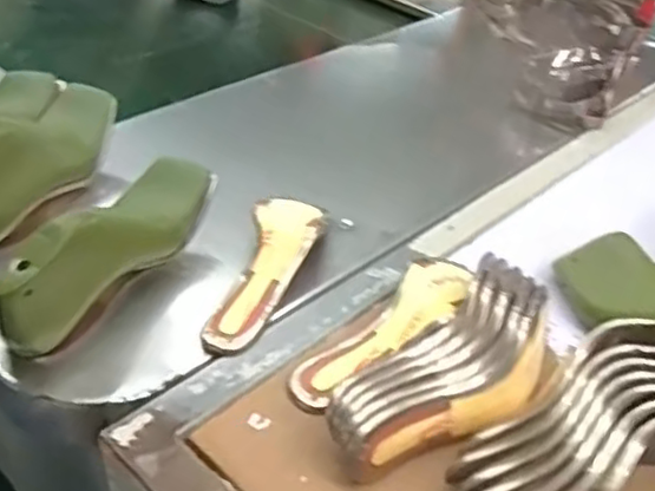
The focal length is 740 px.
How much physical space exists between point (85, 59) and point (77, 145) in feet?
1.626

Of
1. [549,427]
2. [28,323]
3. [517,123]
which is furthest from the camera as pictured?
[517,123]

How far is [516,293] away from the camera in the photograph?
0.588m

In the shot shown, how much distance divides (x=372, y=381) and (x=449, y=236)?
0.262 m

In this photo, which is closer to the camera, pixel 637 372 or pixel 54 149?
pixel 637 372

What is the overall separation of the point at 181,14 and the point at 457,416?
42.57 inches

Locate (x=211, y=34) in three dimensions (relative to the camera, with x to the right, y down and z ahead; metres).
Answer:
(-0.224, -0.409, 1.416)

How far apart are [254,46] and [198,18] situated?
0.386 feet

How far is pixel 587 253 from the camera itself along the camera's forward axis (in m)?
0.711

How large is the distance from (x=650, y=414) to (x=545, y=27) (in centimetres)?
87.2

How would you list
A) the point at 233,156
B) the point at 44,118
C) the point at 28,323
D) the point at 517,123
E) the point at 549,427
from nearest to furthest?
the point at 549,427 → the point at 28,323 → the point at 44,118 → the point at 517,123 → the point at 233,156

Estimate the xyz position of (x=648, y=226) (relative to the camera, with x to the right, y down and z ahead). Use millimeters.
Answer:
(371, -23, 842)

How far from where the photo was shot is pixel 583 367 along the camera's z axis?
0.551 metres

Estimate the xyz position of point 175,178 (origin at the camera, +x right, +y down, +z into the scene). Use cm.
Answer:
(-14.6, -6.4, 71.1)

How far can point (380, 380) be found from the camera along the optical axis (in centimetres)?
54.3

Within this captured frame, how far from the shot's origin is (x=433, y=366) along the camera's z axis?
55.6cm

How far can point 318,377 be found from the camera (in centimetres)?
58.3

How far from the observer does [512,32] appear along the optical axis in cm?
119.6

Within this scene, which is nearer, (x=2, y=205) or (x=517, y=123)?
(x=2, y=205)

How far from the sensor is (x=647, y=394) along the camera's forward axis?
1.690 feet

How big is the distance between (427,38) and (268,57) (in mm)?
327

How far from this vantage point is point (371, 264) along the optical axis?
0.723 m

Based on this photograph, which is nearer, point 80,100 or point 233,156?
point 80,100
